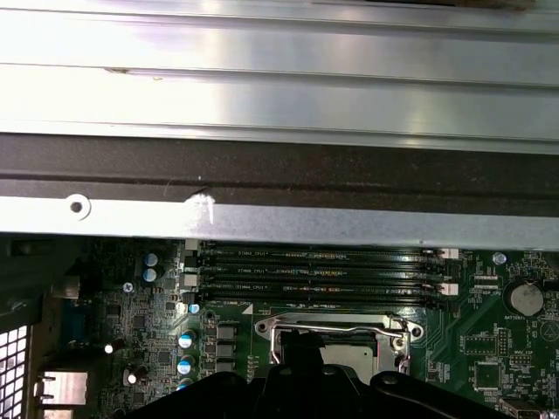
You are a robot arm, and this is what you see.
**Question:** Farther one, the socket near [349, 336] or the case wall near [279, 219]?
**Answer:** Probably the socket.

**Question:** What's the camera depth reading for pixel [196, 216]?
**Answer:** The camera is 65 millimeters from pixel [196, 216].

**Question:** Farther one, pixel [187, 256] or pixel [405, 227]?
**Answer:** Pixel [187, 256] lies farther out.

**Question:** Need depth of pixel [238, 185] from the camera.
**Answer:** It's 64 millimeters away.

